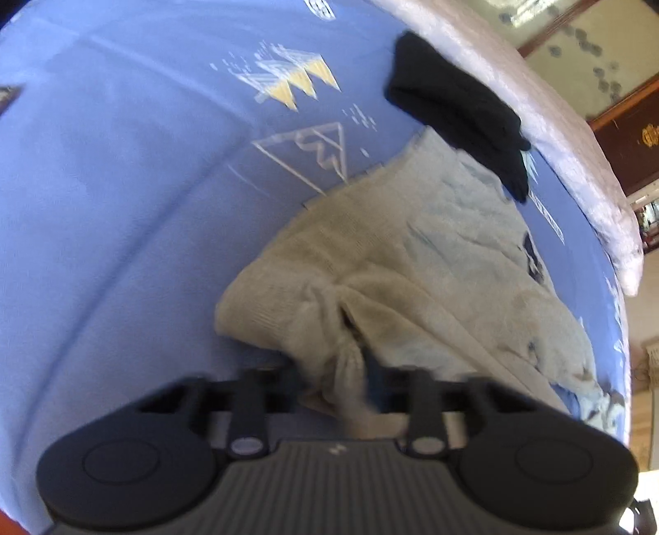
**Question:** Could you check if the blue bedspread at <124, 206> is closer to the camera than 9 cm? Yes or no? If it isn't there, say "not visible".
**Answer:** No.

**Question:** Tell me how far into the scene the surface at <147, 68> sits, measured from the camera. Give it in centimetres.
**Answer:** It's 17.4 cm away.

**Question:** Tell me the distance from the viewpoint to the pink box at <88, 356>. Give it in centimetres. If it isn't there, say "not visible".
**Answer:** not visible

